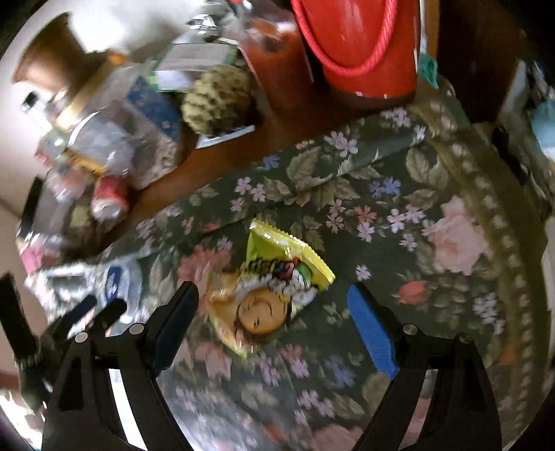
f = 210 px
Give me the range from the camera to pixel [176, 286]. Measured from the camera, pixel [176, 286] is 0.177 m away.
Find the depth of pixel [392, 160]. The camera's distance to pixel [392, 160] comes out to 0.144 m.
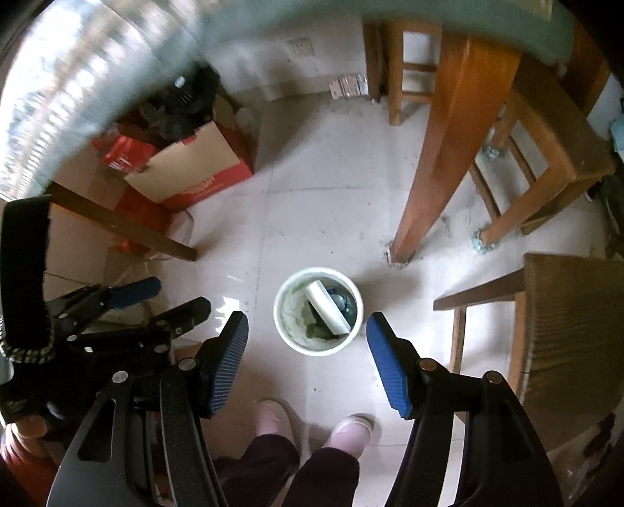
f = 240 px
Give me the range from the camera to pixel [115, 277]. Measured from the camera, pixel [115, 277] is 0.843 m away.
Find the depth of pixel [401, 152]. The camera's distance to pixel [401, 152] comes out to 0.709 m.
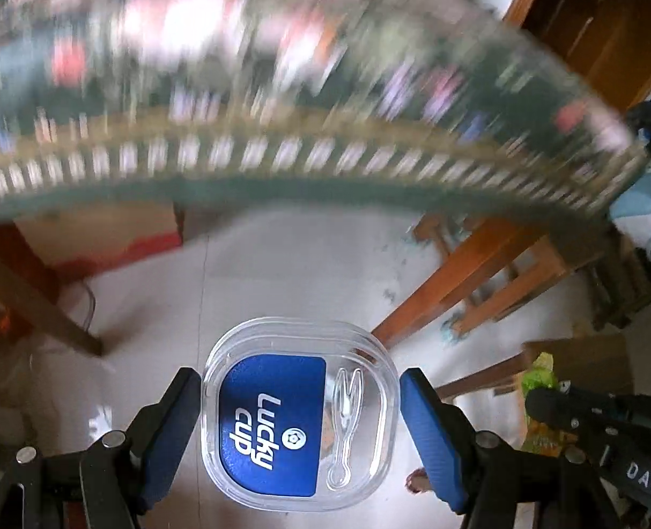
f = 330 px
Give me the range from the camera to pixel [101, 192]. Measured from the camera, pixel [101, 192] is 0.165 m away.
Find the depth of pixel [368, 210]. The camera's distance to pixel [368, 210] comes out to 1.049 m.
